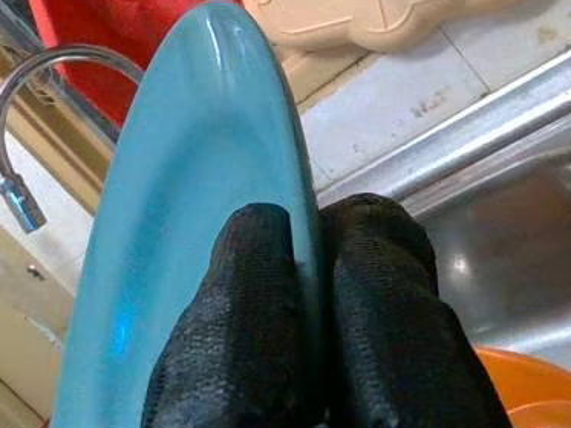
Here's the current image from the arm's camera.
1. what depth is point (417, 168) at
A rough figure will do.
549 millimeters
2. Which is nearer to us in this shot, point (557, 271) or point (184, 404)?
point (184, 404)
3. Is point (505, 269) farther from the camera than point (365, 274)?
yes
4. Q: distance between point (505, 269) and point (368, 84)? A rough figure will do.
199 millimeters
